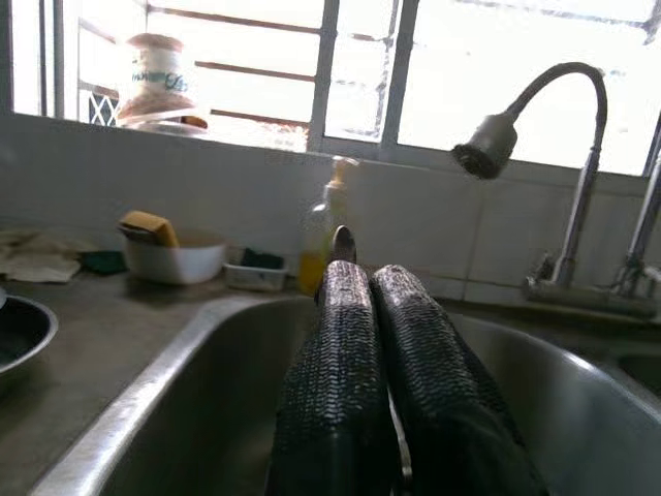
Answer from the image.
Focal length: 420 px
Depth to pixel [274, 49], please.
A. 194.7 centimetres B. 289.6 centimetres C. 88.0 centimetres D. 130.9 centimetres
C. 88.0 centimetres
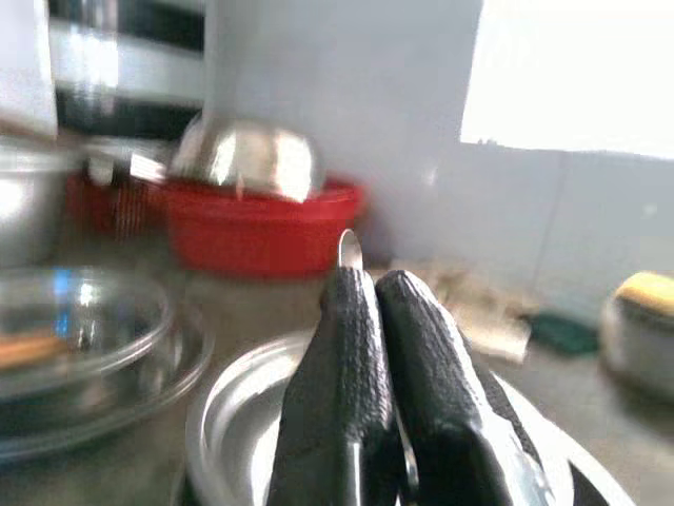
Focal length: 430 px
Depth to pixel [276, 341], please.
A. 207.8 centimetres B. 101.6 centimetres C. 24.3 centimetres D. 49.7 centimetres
C. 24.3 centimetres
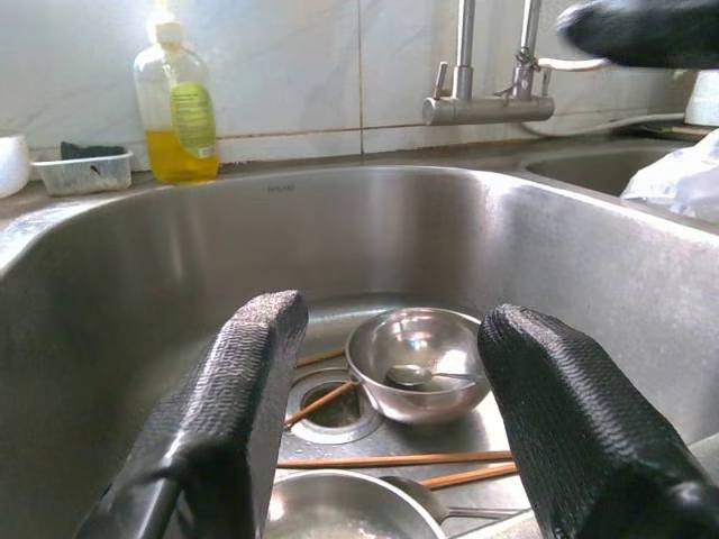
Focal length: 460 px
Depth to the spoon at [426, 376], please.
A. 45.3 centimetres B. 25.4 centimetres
A. 45.3 centimetres
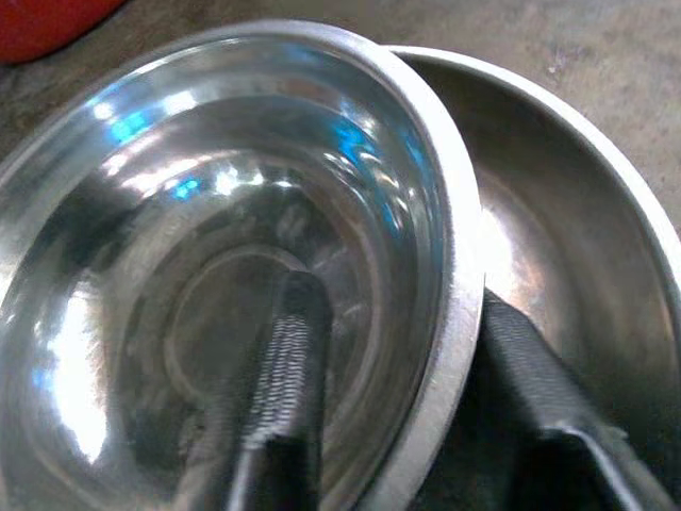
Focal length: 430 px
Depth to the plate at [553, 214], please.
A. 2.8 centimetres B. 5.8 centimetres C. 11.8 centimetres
C. 11.8 centimetres
